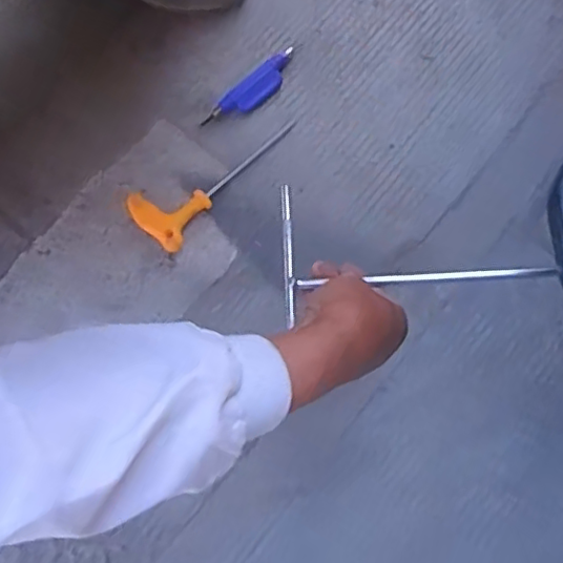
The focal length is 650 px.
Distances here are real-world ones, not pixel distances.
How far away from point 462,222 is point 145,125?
12.35 inches

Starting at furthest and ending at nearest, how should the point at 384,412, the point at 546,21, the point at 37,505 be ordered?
1. the point at 546,21
2. the point at 384,412
3. the point at 37,505

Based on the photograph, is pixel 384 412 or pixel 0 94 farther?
pixel 0 94

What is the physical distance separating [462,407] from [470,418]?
0.45 inches

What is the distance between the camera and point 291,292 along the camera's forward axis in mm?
507

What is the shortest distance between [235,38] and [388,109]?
0.166 metres

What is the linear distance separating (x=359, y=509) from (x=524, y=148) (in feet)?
1.190

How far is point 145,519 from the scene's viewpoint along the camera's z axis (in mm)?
561

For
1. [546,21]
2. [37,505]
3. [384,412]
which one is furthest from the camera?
[546,21]

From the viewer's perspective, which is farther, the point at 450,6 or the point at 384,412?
the point at 450,6

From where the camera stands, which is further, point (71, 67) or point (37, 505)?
point (71, 67)

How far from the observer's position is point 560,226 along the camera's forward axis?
1.346ft

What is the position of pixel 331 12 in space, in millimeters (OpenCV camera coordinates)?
(50, -268, 629)

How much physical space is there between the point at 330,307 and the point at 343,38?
33.7 centimetres

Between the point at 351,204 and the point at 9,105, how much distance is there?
1.130 feet

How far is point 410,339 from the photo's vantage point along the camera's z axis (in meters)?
0.573

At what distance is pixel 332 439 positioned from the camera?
1.848 ft

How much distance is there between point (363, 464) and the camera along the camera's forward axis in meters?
0.557

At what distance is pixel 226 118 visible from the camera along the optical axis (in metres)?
0.615

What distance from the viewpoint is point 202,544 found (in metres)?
0.555

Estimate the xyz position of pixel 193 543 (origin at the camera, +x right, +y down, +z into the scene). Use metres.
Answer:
(-0.072, 0.218, 0.556)

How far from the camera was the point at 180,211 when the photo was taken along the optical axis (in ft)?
1.911

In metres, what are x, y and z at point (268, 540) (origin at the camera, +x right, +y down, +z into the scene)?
(-0.010, 0.216, 0.553)
